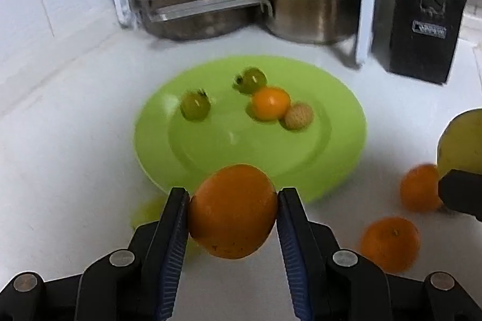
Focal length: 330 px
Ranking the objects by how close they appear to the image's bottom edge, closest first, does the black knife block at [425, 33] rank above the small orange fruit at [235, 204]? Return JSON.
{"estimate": "no"}
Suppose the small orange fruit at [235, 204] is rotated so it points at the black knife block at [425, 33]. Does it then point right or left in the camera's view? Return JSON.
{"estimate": "right"}
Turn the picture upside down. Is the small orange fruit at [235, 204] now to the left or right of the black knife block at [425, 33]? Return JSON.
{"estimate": "right"}
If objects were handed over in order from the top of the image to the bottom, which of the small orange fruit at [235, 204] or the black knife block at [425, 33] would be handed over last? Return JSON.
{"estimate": "the small orange fruit"}
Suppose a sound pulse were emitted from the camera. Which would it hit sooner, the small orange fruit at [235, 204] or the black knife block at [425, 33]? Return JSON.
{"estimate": "the small orange fruit"}
